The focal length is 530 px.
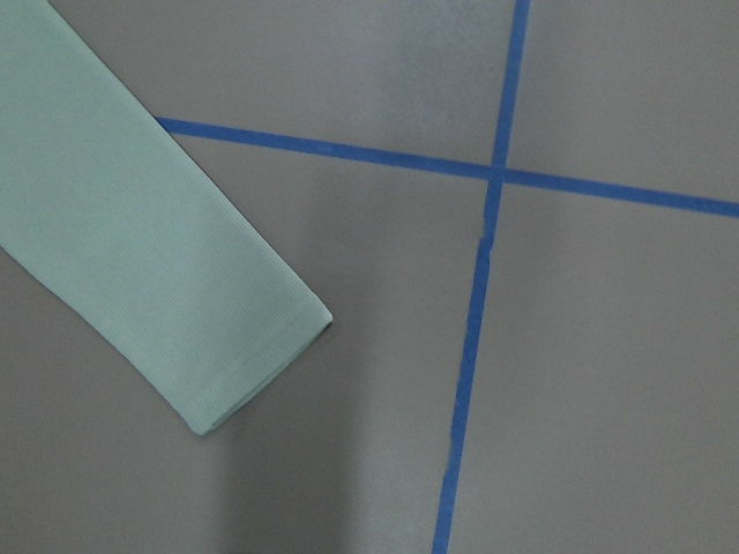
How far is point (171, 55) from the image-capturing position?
1.270 feet

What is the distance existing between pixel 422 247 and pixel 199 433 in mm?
201

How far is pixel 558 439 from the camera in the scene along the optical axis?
0.358 metres

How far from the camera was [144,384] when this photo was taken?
0.374m

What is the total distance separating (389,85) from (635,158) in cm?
17.8

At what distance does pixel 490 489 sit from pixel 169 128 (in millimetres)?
337

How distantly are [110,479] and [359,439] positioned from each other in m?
0.176

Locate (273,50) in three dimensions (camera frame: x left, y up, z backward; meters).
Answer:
(0.070, 0.162, -0.384)

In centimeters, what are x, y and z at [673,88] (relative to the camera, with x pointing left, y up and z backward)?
(-21.0, 13.0, -36.9)

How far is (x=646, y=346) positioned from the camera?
1.179ft

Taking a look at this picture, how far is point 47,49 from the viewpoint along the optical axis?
39.2cm

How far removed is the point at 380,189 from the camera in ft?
1.228

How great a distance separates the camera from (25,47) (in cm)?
39.2

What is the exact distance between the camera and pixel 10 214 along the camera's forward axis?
38.5 cm

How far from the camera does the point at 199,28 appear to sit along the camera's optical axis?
1.270 feet

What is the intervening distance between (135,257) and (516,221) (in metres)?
0.269

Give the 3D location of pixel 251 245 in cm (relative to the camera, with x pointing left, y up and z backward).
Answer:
(8.4, 2.1, -37.6)

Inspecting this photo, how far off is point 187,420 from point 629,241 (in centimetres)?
32.8
